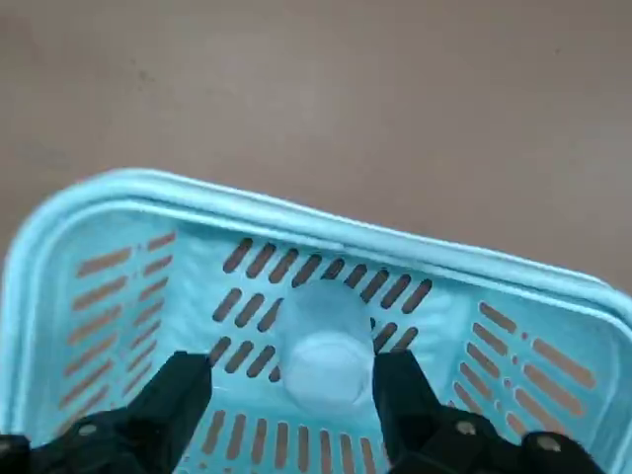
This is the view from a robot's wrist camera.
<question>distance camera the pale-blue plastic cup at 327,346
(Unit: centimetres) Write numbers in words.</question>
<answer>twenty-two centimetres</answer>
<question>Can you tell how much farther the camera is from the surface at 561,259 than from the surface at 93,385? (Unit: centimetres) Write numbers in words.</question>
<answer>eleven centimetres</answer>
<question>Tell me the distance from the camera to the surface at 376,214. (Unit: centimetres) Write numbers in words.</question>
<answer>thirty centimetres</answer>
